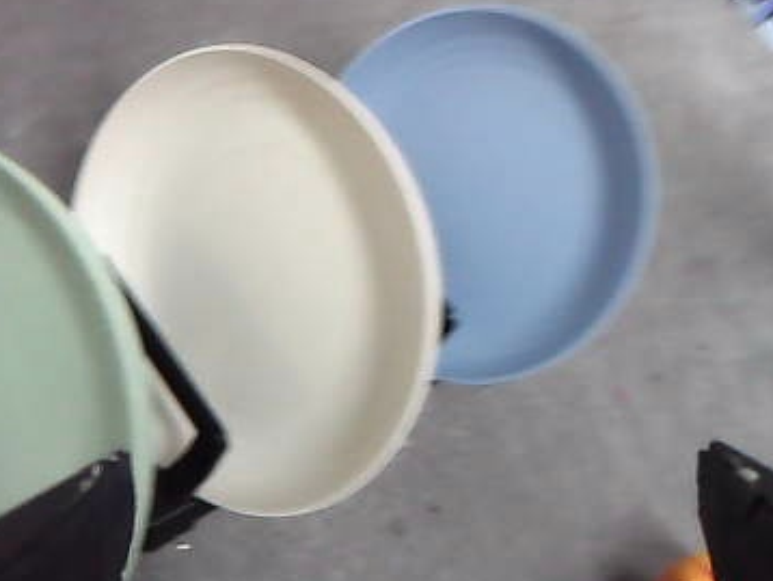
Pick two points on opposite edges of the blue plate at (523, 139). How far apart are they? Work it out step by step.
True span: about 18.6 cm
Edge pixels: (465, 7), (574, 346)
Apparent span = sqrt((574 - 465)^2 + (346 - 7)^2) = 356 px
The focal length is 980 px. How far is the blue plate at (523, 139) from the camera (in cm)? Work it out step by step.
Distance = focal length * true span / apparent span = 980 * 18.6 / 356 = 51.2 cm
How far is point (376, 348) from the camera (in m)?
0.408
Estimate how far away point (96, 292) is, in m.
0.322
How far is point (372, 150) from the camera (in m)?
0.387
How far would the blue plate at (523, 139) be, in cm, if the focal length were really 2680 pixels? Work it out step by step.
Distance = focal length * true span / apparent span = 2680 * 18.6 / 356 = 140.0 cm
